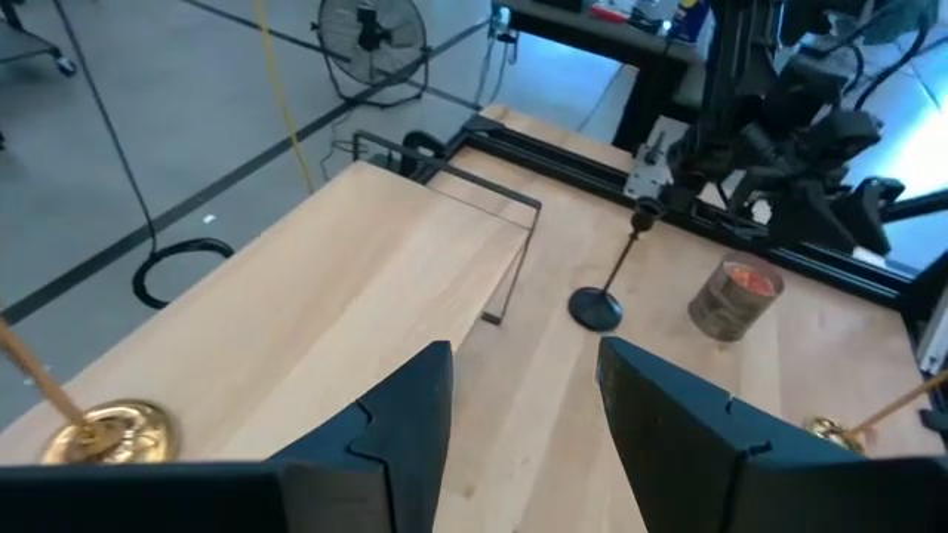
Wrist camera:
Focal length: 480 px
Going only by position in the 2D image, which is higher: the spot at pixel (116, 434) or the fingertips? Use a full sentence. The fingertips are higher in the 2D image.
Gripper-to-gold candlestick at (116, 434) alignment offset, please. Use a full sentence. Lining up the fingers on the gold candlestick at (116, 434) means moving them 21.0 centimeters left and 11.8 centimeters down.
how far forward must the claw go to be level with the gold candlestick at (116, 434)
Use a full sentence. The approach depth from the fingertips to the gold candlestick at (116, 434) is about 11.8 centimeters.
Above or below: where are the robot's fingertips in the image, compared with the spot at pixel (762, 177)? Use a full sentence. The robot's fingertips appear below the spot at pixel (762, 177) in the image.
